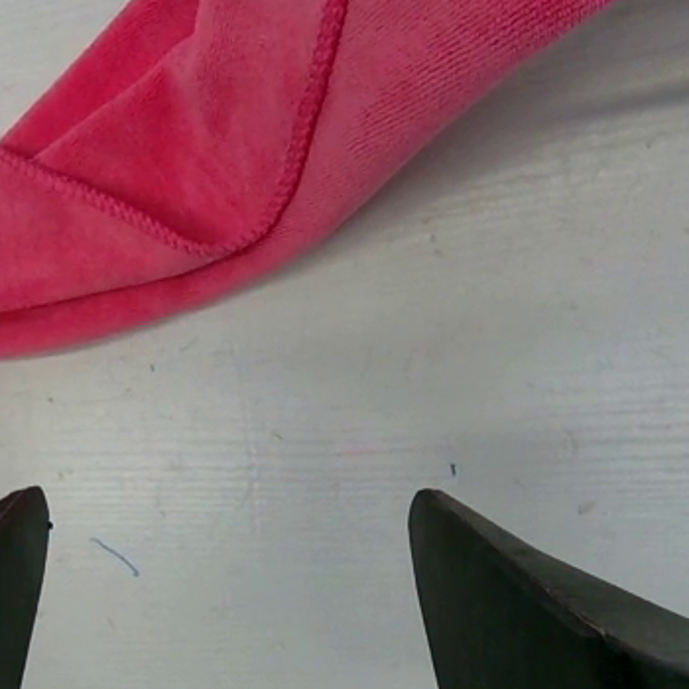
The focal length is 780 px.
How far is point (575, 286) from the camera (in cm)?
23.9
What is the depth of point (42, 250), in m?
0.272
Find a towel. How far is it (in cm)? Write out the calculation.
Position in the image: (81, 266)
Opposite edges: (104, 30), (248, 282)
Size in the image = sqrt((248 - 104)^2 + (282 - 30)^2) = 290 px
Real size ≈ 9.8 cm
Depth = focal length * real size / size in the image = 780 * 9.8 / 290 = 26.4 cm
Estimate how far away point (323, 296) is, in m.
0.263
